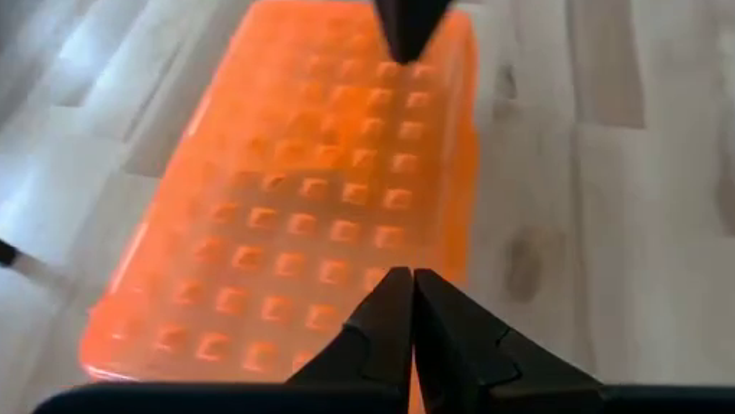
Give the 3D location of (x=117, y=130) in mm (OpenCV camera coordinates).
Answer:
(-163, -50, 306)

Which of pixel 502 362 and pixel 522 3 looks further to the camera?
pixel 522 3

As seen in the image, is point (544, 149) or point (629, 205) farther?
point (544, 149)

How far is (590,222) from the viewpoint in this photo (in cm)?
24.2

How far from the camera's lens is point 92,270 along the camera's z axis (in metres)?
0.254

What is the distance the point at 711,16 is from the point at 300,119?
0.994 feet

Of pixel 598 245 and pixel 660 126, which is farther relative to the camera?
pixel 660 126

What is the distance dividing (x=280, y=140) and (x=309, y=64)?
47mm

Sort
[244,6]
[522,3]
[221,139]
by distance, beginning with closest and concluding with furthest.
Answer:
[221,139] < [522,3] < [244,6]

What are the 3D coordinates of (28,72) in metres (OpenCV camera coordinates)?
(-0.247, -0.098, 0.342)

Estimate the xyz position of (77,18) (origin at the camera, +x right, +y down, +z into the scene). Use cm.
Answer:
(-23.0, -14.9, 37.1)

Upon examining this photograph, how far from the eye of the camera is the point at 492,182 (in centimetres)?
26.0

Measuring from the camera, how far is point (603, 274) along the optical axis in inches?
8.93

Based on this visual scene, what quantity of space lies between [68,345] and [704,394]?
0.271 m

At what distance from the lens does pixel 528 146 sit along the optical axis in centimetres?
27.0

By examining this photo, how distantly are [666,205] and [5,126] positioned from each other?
413 mm

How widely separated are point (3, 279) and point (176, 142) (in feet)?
0.392

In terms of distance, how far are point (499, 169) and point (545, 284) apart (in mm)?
71

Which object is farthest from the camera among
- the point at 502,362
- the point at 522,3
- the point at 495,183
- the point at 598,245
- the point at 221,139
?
the point at 522,3

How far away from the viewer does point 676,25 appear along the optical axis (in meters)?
0.312

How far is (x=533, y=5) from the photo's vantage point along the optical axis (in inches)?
13.14

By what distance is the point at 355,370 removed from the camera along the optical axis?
0.061m

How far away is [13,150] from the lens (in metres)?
0.304
